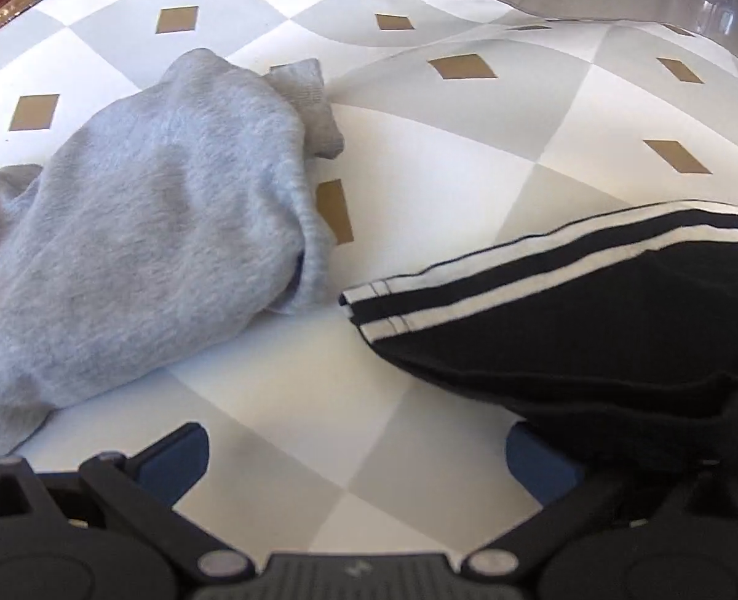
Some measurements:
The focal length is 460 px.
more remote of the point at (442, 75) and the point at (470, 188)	the point at (442, 75)
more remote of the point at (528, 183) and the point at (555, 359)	the point at (528, 183)
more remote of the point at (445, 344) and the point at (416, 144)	the point at (416, 144)
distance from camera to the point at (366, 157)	9.5 inches
